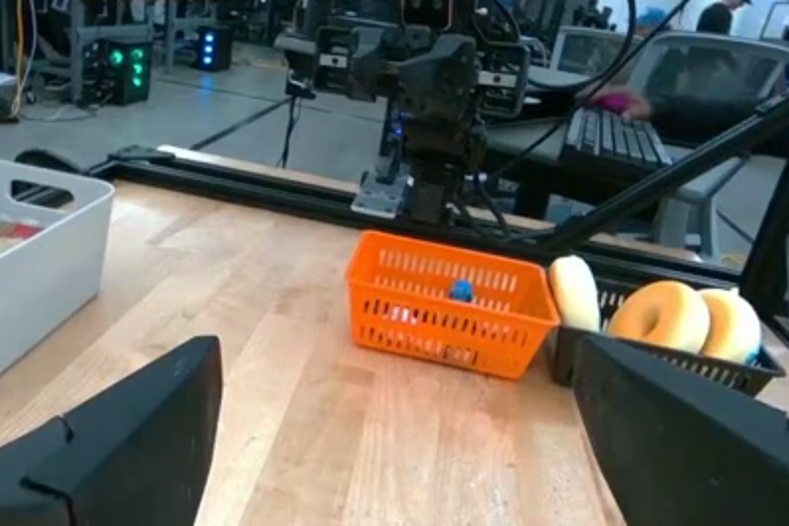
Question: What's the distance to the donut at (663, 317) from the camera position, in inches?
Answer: about 19 inches

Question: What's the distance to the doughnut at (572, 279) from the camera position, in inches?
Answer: about 18 inches

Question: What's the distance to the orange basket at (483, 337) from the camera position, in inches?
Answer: about 18 inches

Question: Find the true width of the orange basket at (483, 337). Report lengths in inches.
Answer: about 6 inches

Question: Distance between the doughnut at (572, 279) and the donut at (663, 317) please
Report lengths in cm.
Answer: about 7 centimeters

